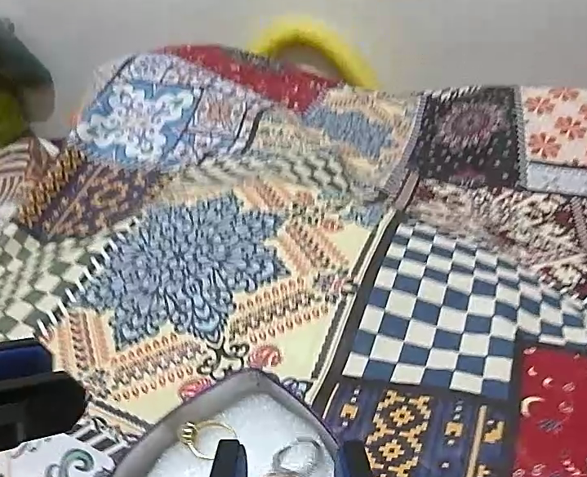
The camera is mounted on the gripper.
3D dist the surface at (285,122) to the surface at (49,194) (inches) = 10.7
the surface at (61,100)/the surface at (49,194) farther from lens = surface at (61,100)
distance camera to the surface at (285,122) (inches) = 22.2
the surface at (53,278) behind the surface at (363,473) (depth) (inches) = 8.8
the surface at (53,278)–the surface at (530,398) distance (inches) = 11.9
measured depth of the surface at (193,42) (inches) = 55.9
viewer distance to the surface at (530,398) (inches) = 8.4
